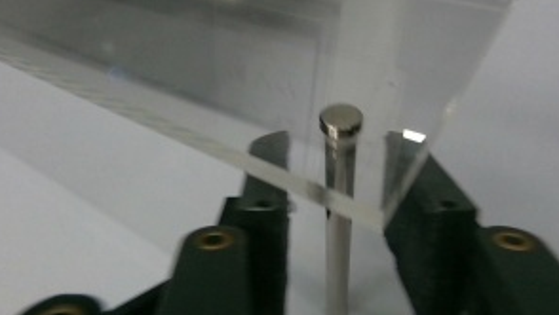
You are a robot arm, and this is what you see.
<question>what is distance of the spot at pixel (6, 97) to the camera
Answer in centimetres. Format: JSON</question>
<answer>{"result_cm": 20.9}</answer>
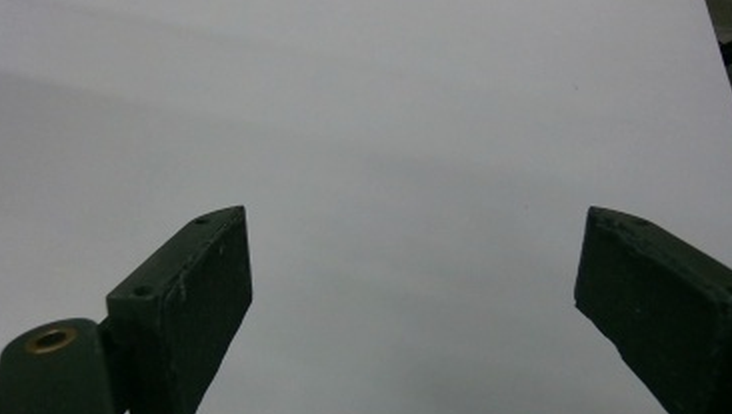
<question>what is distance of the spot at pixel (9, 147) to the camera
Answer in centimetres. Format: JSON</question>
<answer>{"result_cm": 19.8}</answer>
